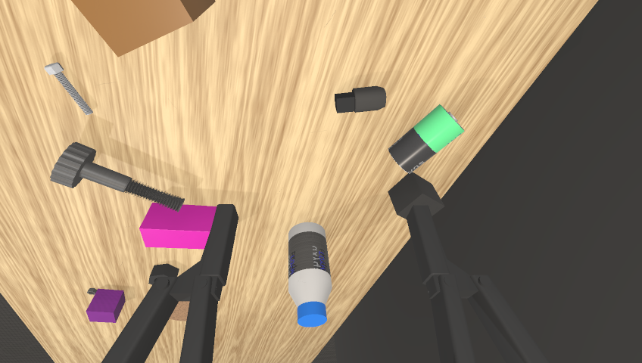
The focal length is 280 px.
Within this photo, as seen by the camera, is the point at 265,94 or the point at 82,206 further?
the point at 82,206

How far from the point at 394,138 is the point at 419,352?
51.6cm

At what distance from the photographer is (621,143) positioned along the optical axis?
0.326 m

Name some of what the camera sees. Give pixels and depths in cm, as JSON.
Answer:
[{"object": "plug", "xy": [361, 100], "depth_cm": 23.3}, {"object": "bolt", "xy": [82, 167], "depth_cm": 24.6}, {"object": "block", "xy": [177, 226], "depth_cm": 29.3}, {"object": "nut", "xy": [163, 272], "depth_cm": 37.4}, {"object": "bottle", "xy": [309, 273], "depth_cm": 30.1}, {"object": "cube", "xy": [414, 194], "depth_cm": 29.5}]

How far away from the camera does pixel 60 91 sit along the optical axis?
226 millimetres

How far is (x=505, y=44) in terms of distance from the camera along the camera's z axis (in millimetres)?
232

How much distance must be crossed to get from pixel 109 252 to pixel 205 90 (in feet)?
0.889

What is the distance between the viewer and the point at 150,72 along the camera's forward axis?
22.3 centimetres

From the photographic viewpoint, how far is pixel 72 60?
21.2cm

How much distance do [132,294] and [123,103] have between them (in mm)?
327

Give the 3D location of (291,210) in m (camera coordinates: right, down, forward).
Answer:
(-0.035, 0.035, 0.339)

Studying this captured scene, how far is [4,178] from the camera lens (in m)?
0.275

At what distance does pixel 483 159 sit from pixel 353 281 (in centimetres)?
31.9

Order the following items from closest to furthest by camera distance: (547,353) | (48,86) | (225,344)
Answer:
(48,86) → (547,353) → (225,344)

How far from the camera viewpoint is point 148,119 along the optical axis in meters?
0.248

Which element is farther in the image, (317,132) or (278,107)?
(317,132)

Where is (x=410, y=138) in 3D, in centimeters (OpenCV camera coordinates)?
(8.2, -3.9, 26.0)

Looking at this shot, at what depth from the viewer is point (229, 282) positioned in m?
0.429
